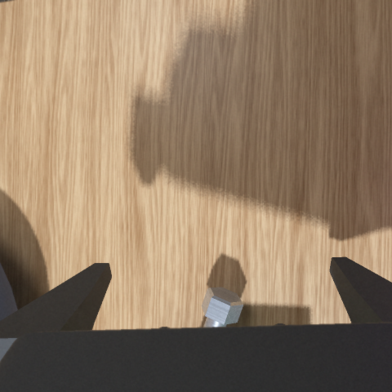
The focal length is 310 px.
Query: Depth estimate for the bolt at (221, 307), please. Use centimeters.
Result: About 16.1 cm.
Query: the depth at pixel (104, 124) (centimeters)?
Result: About 20.8 cm from the camera.
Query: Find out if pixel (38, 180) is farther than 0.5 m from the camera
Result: No.
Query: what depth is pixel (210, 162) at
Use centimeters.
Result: Around 18.4 cm.
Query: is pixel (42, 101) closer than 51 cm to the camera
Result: Yes.
